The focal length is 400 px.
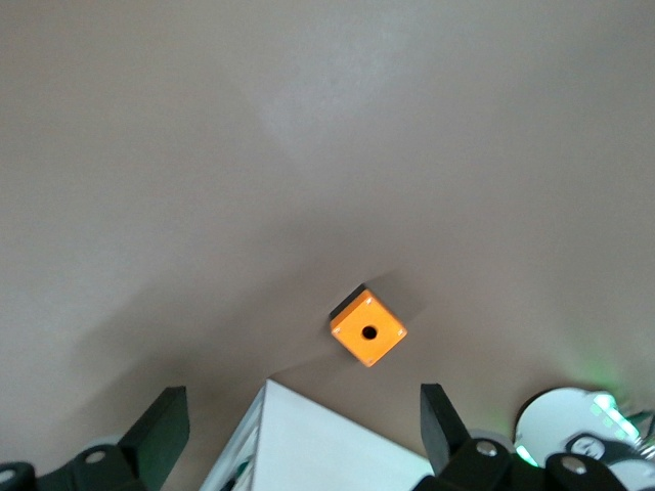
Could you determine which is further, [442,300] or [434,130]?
[442,300]

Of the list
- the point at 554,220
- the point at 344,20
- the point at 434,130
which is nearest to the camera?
the point at 344,20

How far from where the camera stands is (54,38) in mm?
495

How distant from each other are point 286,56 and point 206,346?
1.408 ft

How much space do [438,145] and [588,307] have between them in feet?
1.18

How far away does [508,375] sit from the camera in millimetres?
642

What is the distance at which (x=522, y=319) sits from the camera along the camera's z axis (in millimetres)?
621

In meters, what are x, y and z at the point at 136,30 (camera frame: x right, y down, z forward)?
(-0.245, -0.276, 0.498)

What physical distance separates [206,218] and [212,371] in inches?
9.44

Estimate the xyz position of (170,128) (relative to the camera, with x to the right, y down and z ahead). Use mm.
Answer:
(-213, -159, 527)

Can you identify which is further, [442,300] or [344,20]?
[442,300]

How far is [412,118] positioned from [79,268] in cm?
51.6

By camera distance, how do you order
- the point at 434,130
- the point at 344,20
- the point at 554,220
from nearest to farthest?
the point at 344,20 → the point at 434,130 → the point at 554,220

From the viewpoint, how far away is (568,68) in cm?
53.7

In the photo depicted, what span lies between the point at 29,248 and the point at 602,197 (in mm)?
831

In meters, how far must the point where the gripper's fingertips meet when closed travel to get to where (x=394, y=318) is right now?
0.40

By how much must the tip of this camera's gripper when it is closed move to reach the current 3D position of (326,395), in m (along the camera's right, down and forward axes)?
(0.006, 0.177, 0.467)

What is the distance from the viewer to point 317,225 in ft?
1.86

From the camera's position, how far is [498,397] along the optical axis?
650mm

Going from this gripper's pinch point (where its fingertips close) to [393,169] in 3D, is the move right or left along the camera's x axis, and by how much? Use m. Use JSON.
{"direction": "right", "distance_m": 0.100}

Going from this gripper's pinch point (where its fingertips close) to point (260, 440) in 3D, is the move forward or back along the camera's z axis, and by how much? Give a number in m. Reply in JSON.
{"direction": "forward", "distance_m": 0.303}

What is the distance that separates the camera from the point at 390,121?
54.0cm

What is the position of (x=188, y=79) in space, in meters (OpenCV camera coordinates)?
(-0.184, -0.220, 0.515)

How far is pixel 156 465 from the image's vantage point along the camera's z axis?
0.400 feet

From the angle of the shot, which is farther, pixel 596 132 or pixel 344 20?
pixel 596 132

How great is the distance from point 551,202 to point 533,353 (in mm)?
245

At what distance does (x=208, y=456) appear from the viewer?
0.64 metres
